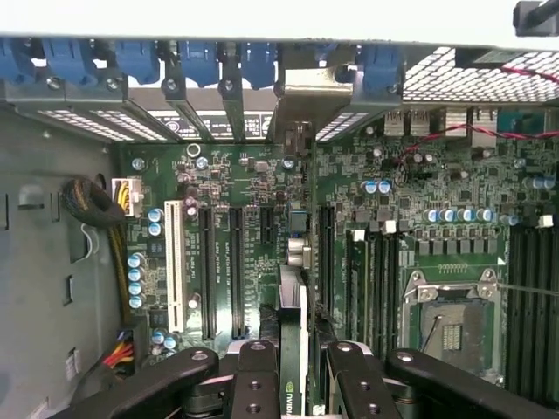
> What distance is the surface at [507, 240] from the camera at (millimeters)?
253 millimeters
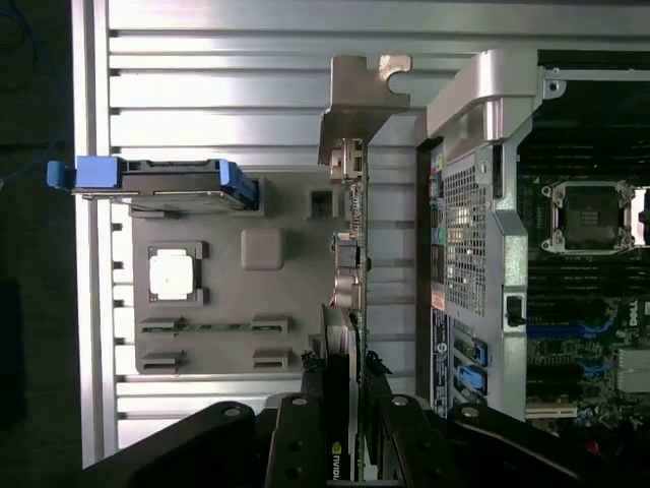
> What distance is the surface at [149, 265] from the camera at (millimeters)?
399 millimeters
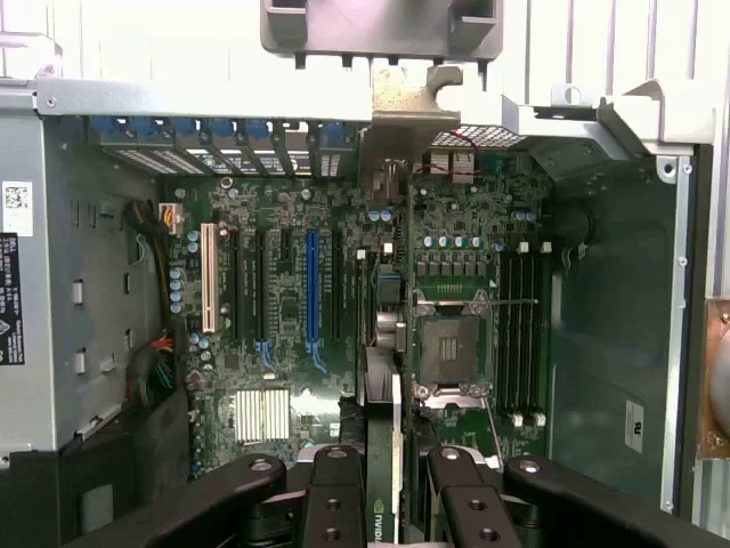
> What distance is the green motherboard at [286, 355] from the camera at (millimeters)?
374 millimeters
